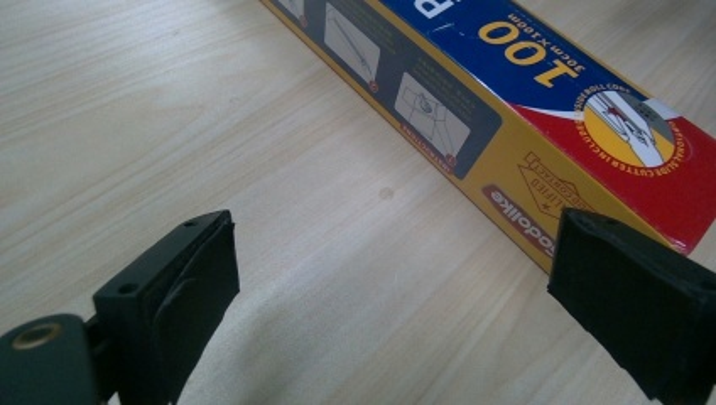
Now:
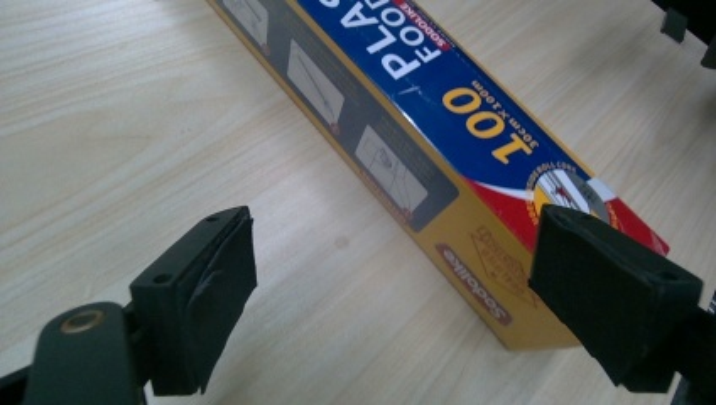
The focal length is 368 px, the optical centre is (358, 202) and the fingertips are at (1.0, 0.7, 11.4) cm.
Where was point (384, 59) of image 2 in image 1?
[416, 2]
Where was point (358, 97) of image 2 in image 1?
[393, 43]
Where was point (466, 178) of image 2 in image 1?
[508, 102]
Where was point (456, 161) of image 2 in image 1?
[497, 87]
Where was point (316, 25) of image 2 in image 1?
out of view
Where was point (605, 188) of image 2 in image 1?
[665, 108]
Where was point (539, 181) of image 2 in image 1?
[588, 102]
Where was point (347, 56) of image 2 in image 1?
[379, 2]
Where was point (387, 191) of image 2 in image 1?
[429, 140]
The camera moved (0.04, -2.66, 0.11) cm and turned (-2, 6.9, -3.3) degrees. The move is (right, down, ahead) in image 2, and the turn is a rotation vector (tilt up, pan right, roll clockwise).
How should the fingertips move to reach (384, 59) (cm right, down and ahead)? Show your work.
Match in image 1: (416, 2)
Lens distortion: small
Without the rotation = (416, 2) rotated by (2, -6.9, 3.3) degrees = (384, -10)
Parallax in y = -10 - 59 = -69 px
Pixels from centre = -10 - 202 = -212 px
Depth = (focal length × move down - pixels from centre × move ahead) / parallax = (368 × (-2.66) - (-212) × 0.11) / (-69) = (-978.88 - (-23.32)) / (-69) = -955.56 / (-69) = 13.8 cm
Right of the camera = (x - centre x) × depth / focal length = (384 - 358) × 13.8 / 368 = 1.0 cm
Down from the camera = (y - centre y) × depth / focal length = (59 - 202) × 13.8 / 368 = -5.4 cm
From the fingertips = (right, down, depth) - fingertips = (1.0, -5.4, 13.8) - (1.0, 0.7, 11.4) = (0.0, -6.1, 2.4) cm
Is that point where the fingertips would close? no
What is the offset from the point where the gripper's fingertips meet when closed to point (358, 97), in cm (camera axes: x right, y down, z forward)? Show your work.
Match in image 1: (393, 43)
Lens distortion: small
Without the rotation = (393, 43) rotated by (2, -6.9, 3.3) degrees = (358, 30)
Parallax in y = 30 - 97 = -67 px
Pixels from centre = 30 - 202 = -172 px
Depth = (focal length × move down - pixels from centre × move ahead) / parallax = (368 × (-2.66) - (-172) × 0.11) / (-67) = (-978.88 - (-18.92)) / (-67) = -959.96 / (-67) = 14.3 cm
Right of the camera = (x - centre x) × depth / focal length = (358 - 358) × 14.3 / 368 = 0.0 cm
Down from the camera = (y - centre y) × depth / focal length = (97 - 202) × 14.3 / 368 = -4.1 cm
From the fingertips = (right, down, depth) - fingertips = (0.0, -4.1, 14.3) - (1.0, 0.7, 11.4) = (-1.0, -4.8, 2.9) cm
Is that point where the fingertips would close? no
